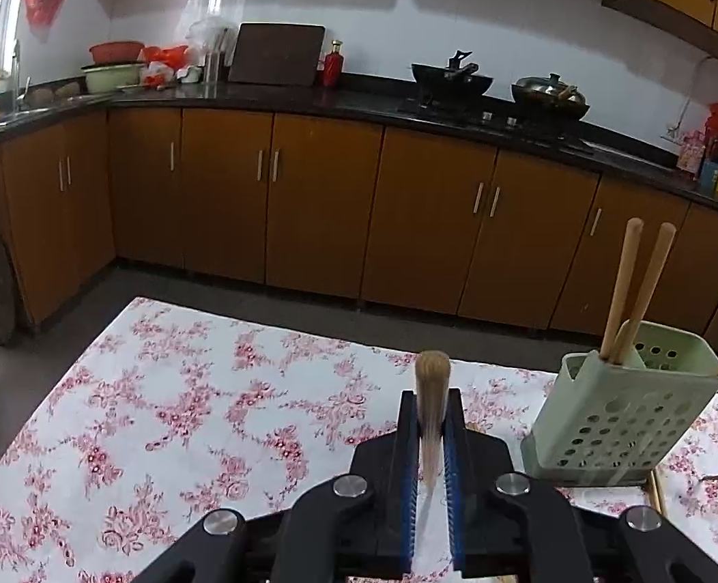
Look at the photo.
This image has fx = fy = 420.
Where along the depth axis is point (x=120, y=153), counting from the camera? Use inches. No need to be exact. Roughly 57 in.
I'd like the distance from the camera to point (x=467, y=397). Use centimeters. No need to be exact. Its depth is about 39 cm.
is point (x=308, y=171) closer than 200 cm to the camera Yes
